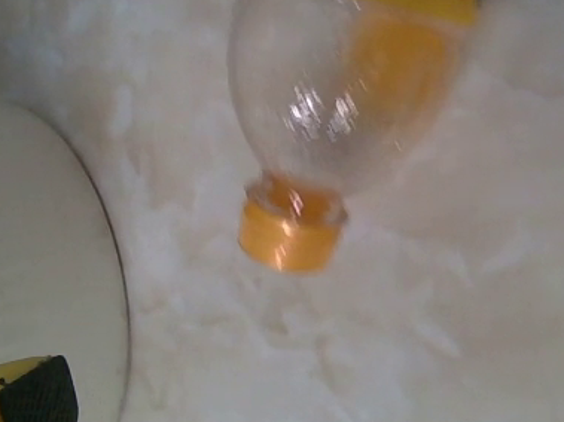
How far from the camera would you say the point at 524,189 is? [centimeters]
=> It's about 16.5 centimeters away.
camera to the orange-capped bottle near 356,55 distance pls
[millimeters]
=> Roughly 143 millimeters from the viewpoint.
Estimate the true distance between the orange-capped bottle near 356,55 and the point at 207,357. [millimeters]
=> approx 161 millimeters
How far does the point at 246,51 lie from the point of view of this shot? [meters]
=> Approximately 0.153 meters.
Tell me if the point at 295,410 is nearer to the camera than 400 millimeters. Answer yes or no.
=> Yes
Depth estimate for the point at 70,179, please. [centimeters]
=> Its depth is about 28.5 centimeters.
